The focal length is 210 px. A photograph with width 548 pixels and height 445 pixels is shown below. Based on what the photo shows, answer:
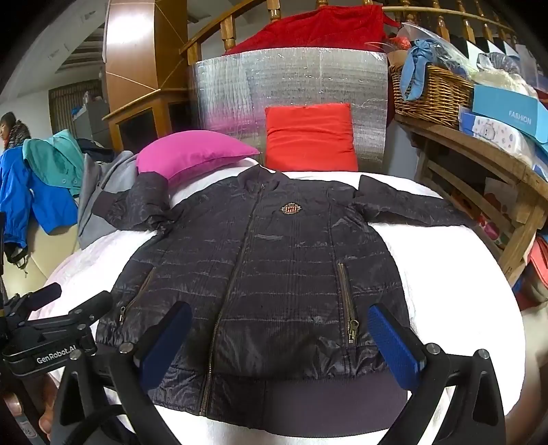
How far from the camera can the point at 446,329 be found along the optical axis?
22.5 cm

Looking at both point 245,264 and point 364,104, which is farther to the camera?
point 364,104

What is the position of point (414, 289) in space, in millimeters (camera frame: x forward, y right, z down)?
(298, 234, 83)

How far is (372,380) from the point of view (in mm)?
180

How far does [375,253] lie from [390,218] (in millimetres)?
189

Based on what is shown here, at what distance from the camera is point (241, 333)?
0.785 ft

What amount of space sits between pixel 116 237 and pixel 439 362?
2.433 feet

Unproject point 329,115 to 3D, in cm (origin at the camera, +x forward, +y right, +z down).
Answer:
(82.6, 23.8, -57.8)

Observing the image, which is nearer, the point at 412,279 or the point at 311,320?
the point at 311,320

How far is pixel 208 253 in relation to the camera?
1.268 feet

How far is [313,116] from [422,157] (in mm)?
638

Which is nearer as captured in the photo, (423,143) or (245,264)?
(245,264)

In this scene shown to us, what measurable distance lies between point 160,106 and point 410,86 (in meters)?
1.033

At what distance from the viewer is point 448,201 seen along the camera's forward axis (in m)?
0.480

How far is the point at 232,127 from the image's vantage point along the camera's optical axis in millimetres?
983

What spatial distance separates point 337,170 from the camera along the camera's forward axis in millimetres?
810

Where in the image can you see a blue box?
[510, 110]

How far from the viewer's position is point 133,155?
0.689m
